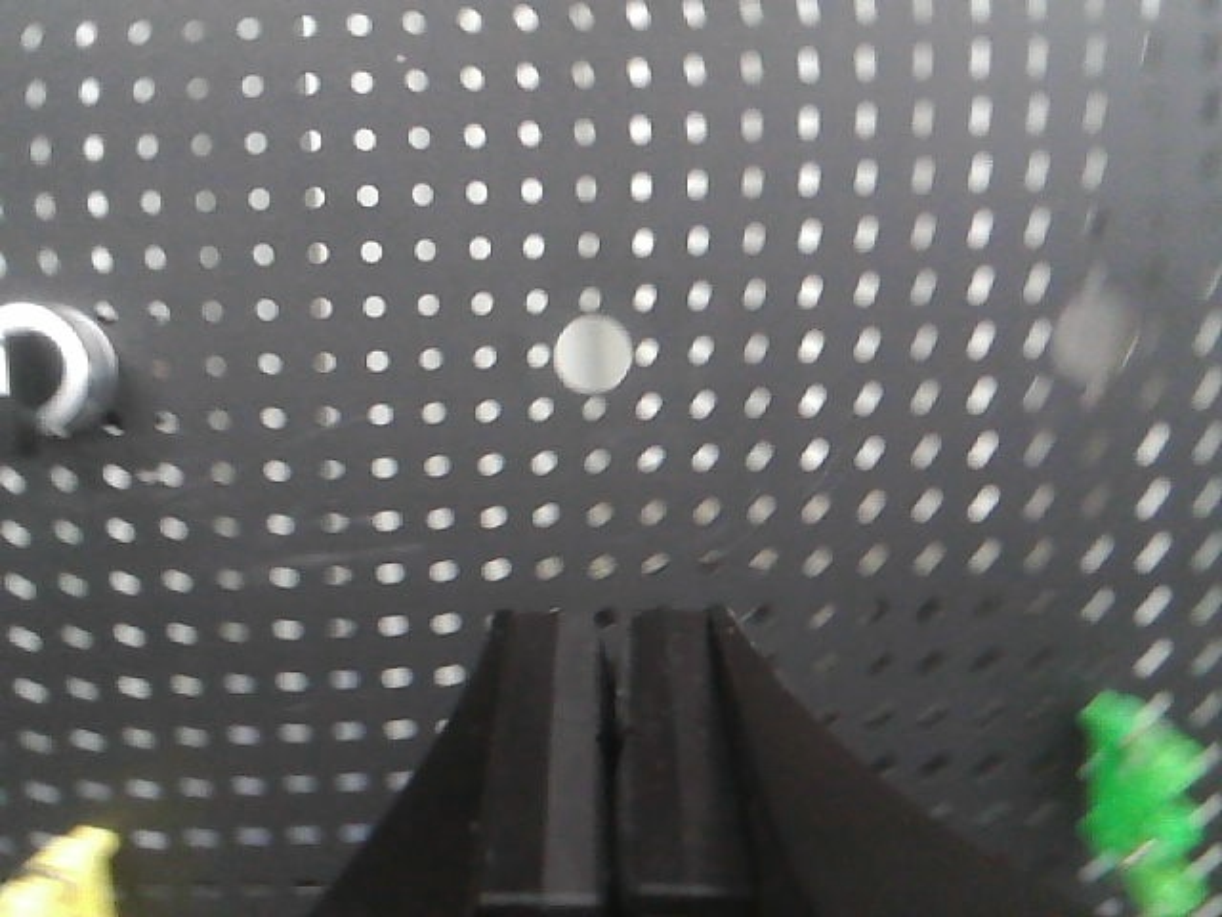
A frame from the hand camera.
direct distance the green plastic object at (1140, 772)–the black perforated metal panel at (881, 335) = 5.4 inches
